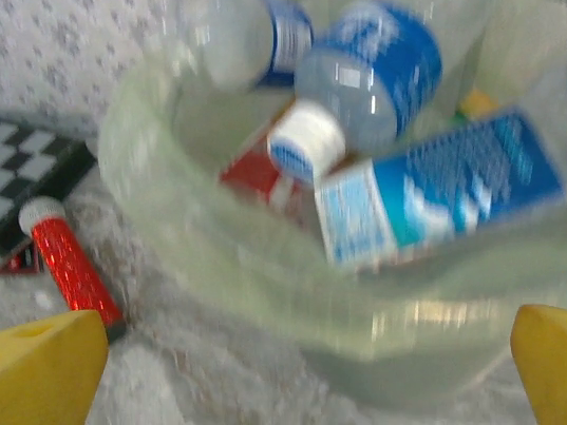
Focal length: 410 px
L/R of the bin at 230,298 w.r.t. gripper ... Left.
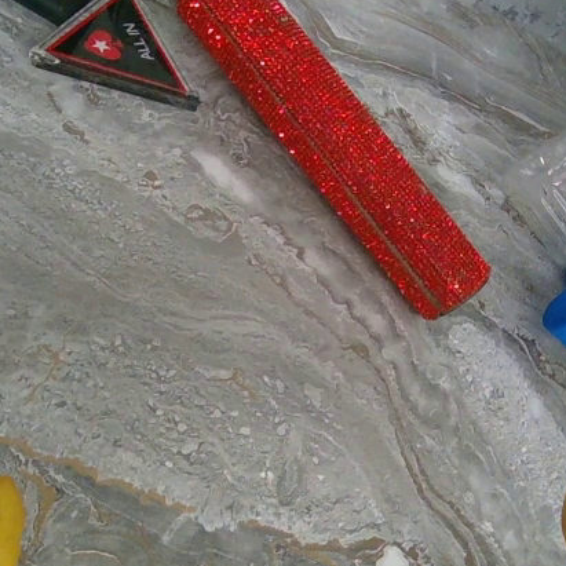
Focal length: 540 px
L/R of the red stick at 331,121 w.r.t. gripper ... Right.
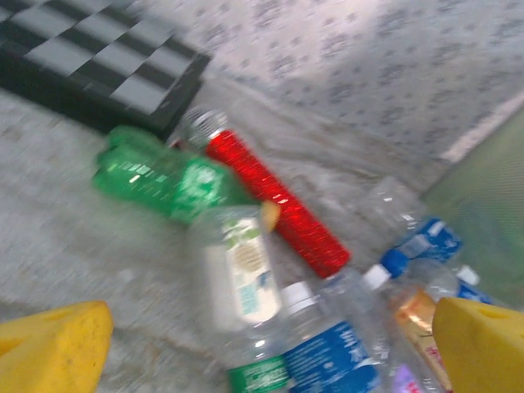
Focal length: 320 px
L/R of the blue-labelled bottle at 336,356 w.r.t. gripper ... Right.
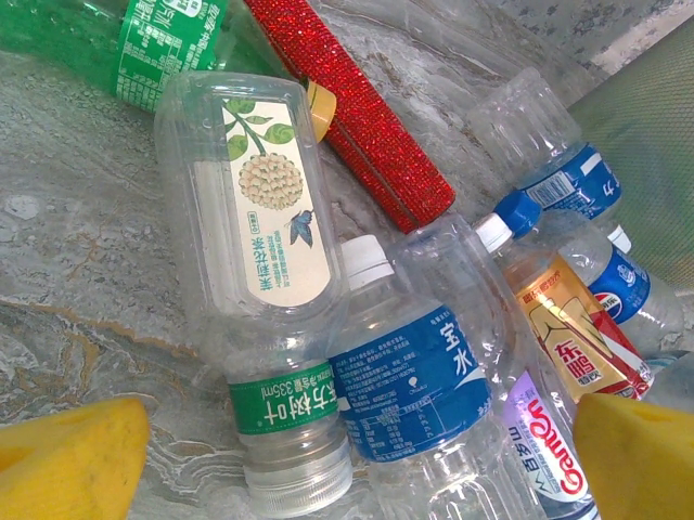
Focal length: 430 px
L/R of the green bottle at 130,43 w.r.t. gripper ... Left.
